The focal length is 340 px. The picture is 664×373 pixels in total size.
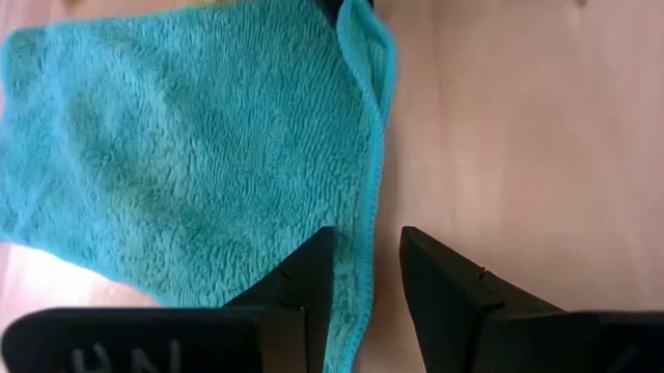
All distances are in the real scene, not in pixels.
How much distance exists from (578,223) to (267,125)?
0.118 metres

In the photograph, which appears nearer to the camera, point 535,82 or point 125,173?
point 535,82

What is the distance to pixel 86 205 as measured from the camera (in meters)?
0.181

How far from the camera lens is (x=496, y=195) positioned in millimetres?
108

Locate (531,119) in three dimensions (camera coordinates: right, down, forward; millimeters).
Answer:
(64, -23, 107)

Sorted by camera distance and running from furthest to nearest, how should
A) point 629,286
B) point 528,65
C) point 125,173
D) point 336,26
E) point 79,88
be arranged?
point 79,88, point 125,173, point 336,26, point 528,65, point 629,286

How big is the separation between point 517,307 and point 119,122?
0.670 ft

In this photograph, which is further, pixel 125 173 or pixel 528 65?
pixel 125 173

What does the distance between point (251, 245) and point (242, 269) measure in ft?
0.035

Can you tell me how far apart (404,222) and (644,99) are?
0.078m

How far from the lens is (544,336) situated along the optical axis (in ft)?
0.140

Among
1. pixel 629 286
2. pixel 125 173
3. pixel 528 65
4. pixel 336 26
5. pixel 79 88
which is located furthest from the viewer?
pixel 79 88

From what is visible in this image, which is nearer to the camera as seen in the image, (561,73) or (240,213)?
(561,73)

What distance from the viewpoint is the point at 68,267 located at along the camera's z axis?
193 millimetres

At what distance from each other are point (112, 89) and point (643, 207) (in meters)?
0.242

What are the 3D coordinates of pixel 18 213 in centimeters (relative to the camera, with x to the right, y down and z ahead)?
(-19.4, 1.5, 20.3)

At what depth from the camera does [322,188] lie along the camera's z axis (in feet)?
0.428

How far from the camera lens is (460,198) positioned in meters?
0.112

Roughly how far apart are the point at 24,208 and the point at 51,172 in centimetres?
2.9

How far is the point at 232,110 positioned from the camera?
155 mm

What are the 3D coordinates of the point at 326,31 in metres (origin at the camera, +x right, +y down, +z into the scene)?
(-0.004, -0.067, 0.142)

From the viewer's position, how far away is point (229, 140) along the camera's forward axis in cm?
15.3

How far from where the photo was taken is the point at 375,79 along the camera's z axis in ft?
0.431
